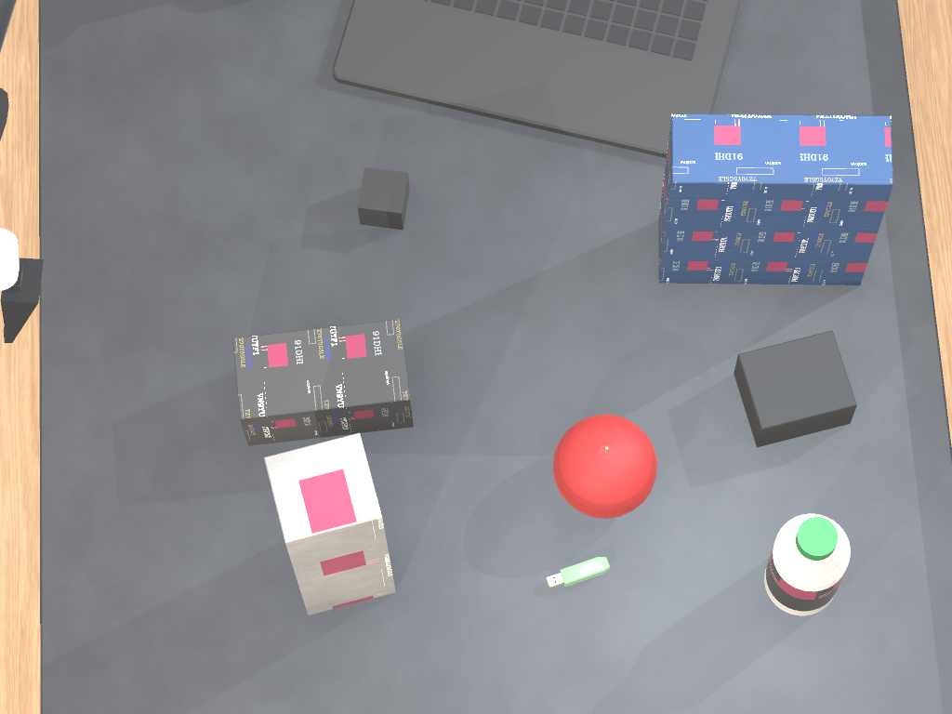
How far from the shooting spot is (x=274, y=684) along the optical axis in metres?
2.08

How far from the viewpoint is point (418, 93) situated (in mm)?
2233

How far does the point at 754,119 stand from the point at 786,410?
0.789ft

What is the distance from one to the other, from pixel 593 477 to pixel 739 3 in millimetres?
458

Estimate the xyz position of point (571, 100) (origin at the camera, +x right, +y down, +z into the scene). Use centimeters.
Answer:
(7.9, -21.3, 222.9)

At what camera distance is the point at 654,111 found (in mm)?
2224

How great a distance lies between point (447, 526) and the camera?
2.12m

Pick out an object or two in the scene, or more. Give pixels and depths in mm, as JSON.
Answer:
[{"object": "bottle", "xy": [807, 564], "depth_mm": 1996}, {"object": "plug", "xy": [579, 572], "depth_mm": 2096}]

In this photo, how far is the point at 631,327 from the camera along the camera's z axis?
217.4 centimetres

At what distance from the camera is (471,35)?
225.0cm

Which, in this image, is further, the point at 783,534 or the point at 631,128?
the point at 631,128

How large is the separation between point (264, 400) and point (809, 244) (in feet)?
1.45

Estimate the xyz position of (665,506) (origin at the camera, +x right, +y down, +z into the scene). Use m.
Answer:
(0.150, 0.118, 2.123)

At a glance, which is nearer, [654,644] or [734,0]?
[654,644]

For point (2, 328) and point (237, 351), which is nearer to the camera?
point (237, 351)

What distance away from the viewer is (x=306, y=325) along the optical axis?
7.149ft

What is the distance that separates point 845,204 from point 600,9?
340mm

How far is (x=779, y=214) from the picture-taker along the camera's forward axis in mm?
2043
